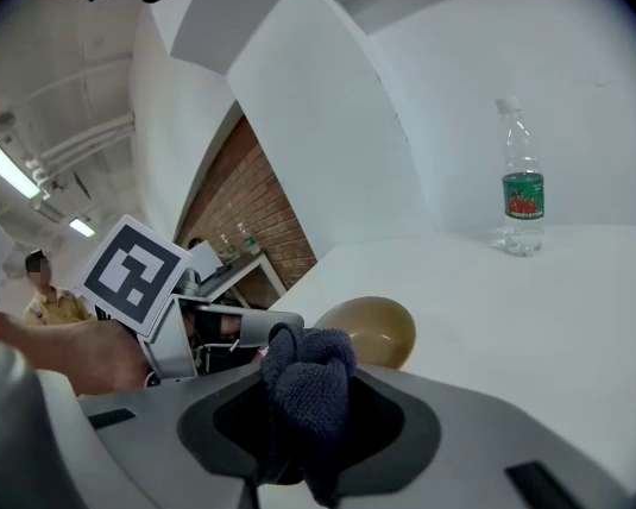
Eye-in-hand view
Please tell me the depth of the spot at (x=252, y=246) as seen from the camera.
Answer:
1213 mm or so.
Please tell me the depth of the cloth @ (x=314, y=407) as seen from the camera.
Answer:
58 mm or so.
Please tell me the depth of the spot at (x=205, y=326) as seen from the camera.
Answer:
131 mm or so.
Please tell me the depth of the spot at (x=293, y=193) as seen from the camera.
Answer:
585 mm or so.
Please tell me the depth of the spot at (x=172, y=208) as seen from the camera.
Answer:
1646 mm or so.
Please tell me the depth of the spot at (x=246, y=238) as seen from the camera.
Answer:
1187 mm or so.
